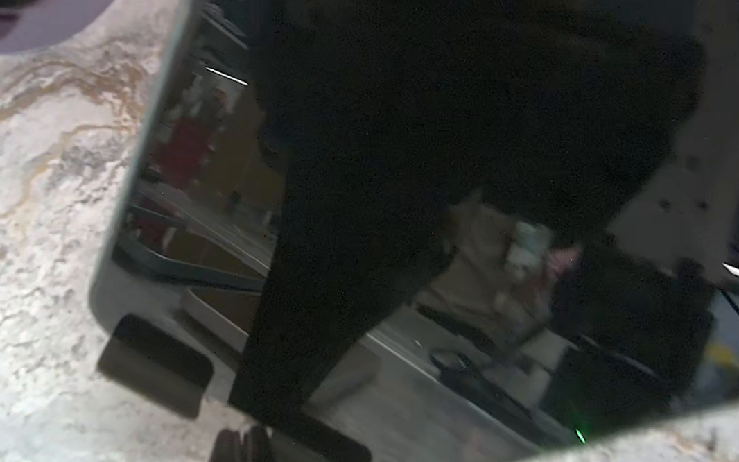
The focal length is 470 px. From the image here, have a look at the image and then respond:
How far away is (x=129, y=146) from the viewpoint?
9.8 centimetres

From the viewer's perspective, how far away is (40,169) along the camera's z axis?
0.092m

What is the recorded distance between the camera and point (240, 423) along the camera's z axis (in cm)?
11.1

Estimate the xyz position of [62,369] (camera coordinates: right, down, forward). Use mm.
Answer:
(-72, 31, 98)

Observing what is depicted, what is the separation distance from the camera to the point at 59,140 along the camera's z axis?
9.3cm

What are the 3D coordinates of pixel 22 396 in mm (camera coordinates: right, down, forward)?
(-81, 38, 96)

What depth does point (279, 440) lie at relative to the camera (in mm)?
99

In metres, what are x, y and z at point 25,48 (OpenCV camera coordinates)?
(-0.078, -0.039, 0.088)

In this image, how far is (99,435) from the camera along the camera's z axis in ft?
0.335

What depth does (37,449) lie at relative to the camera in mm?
98

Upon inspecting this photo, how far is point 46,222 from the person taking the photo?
0.094 meters

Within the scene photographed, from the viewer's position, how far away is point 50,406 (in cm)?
9.8

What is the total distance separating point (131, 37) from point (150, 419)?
8.6cm
